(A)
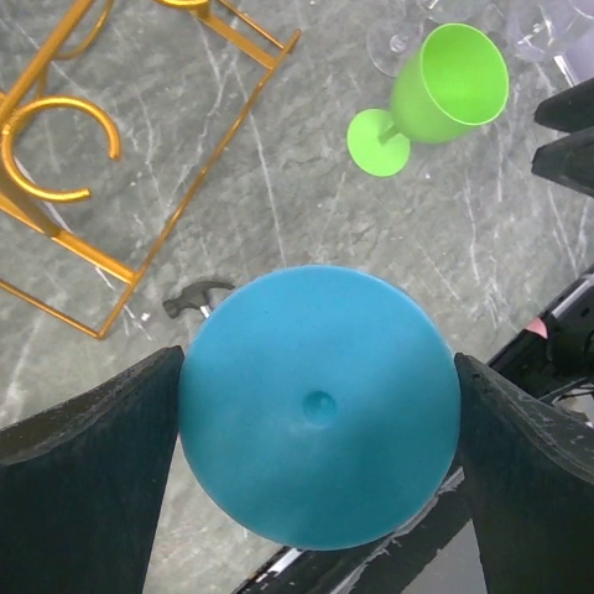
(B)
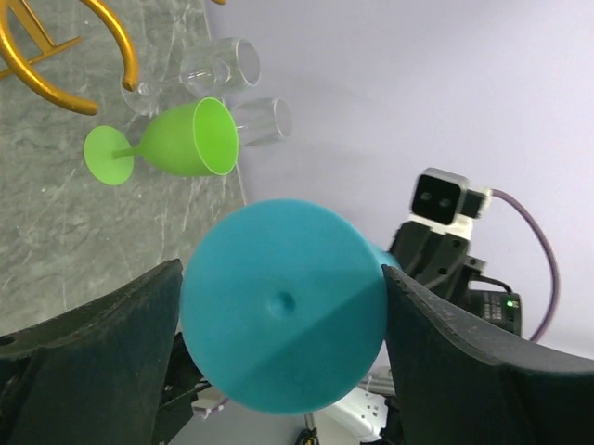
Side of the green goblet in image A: right.
